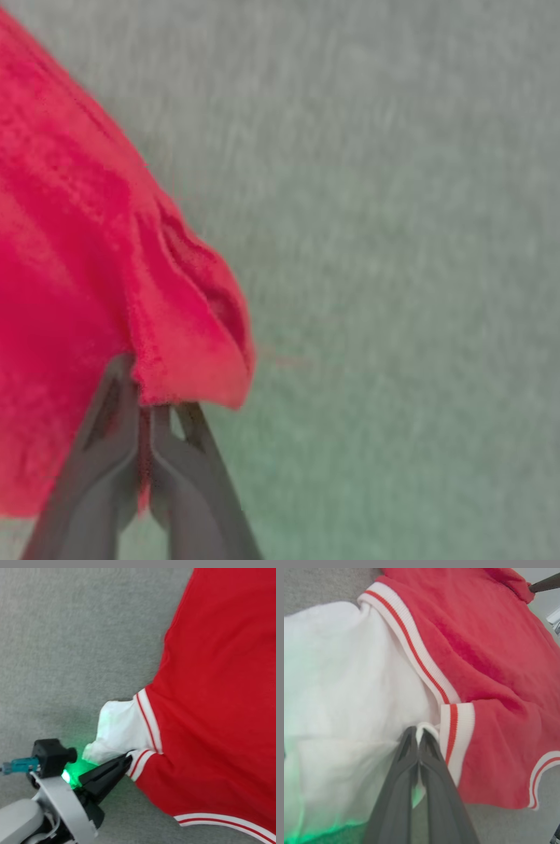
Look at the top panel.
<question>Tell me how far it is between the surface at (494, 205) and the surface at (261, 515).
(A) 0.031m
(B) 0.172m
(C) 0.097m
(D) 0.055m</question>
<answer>C</answer>
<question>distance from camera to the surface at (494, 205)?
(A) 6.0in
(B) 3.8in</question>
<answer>A</answer>
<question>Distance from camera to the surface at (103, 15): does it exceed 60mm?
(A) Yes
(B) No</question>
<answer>A</answer>
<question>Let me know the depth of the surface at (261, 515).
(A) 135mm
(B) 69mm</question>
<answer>A</answer>
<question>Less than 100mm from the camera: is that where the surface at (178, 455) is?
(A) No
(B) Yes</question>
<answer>B</answer>
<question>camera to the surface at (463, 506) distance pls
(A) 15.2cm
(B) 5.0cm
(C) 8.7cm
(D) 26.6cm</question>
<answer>A</answer>
